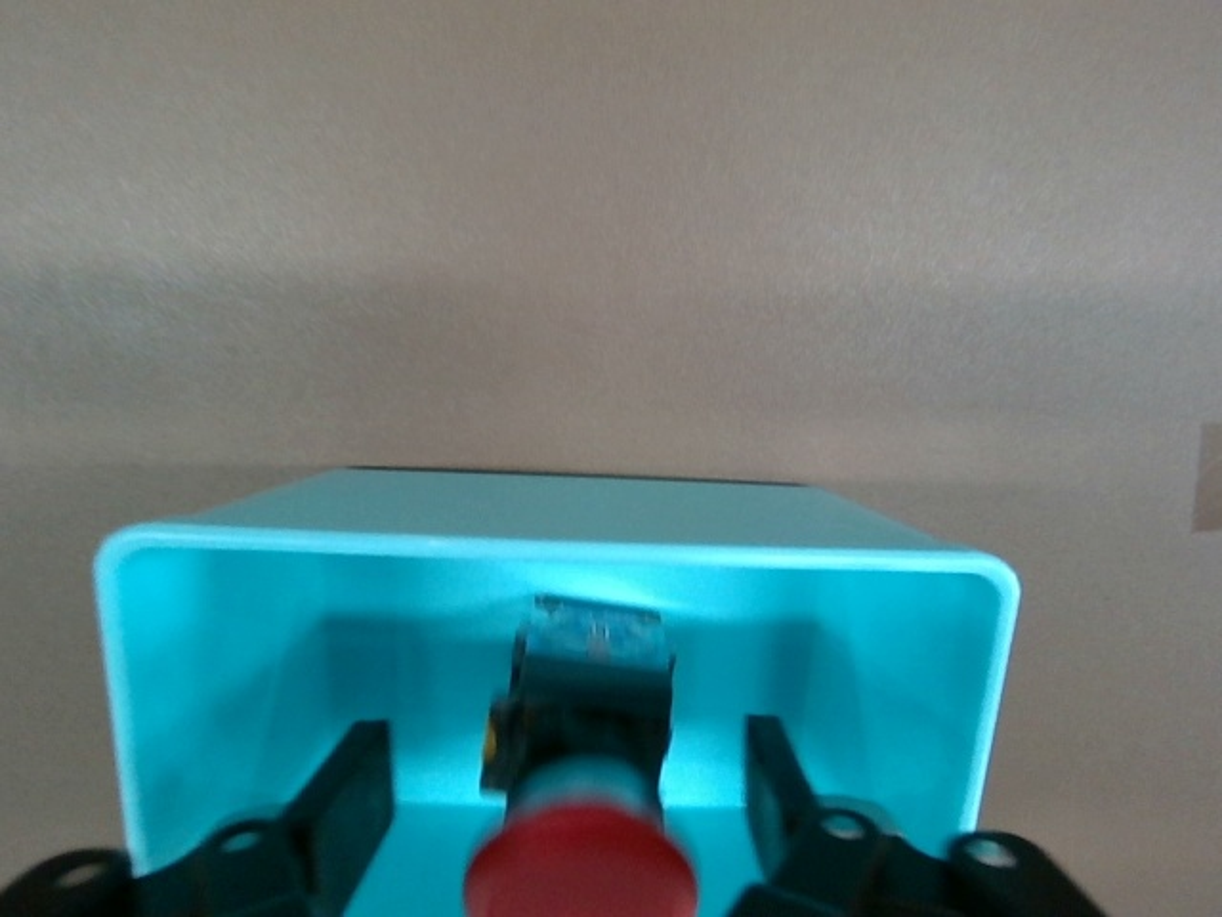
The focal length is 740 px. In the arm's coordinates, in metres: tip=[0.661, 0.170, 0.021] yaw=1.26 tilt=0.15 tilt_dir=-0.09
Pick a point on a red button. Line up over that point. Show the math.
Red button: at (579, 874)
Spot straight below the gripper: (573, 677)
Gap right in the image ~ 0.003 m
Gap up in the image ~ 0.020 m (measured parallel to the ground, though from here the point appears below the landing spot)
Image right, in the arm's axes = (cos(yaw), sin(yaw)) = (cos(1.26), sin(1.26)) = (0.306, 0.952)
Image up, in the arm's axes = (-sin(yaw), cos(yaw)) = (-0.952, 0.306)
Move = gap right * image right + gap up * image up = 0.003 * (0.306, 0.952) + 0.020 * (-0.952, 0.306) = (-0.018, 0.009) m
Goal = tip + move = (0.661, 0.170) + (-0.018, 0.009) = (0.643, 0.179) m
Length of the move = sqrt((-0.018)**2 + 0.009**2) = 0.02012 m
Already lined up (within 0.02 m)? 0.02012 >= 0.02, so no
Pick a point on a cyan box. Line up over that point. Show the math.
Cyan box: at (189, 650)
Spot straight below the gripper: (573, 677)
Gap right in the image ~ -0.066 m
Gap up in the image ~ 0.038 m
Image right, in the arm's axes = (cos(yaw), sin(yaw)) = (cos(1.26), sin(1.26)) = (0.306, 0.952)
Image up, in the arm's axes = (-sin(yaw), cos(yaw)) = (-0.952, 0.306)
Move = gap right * image right + gap up * image up = -0.066 * (0.306, 0.952) + 0.038 * (-0.952, 0.306) = (-0.056, -0.051) m
Goal = tip + move = (0.661, 0.170) + (-0.056, -0.051) = (0.605, 0.119) m
Length of the move = sqrt((-0.056)**2 + (-0.051)**2) = 0.076 m
Already lined up (within 0.02 m)? 0.076 >= 0.02, so no
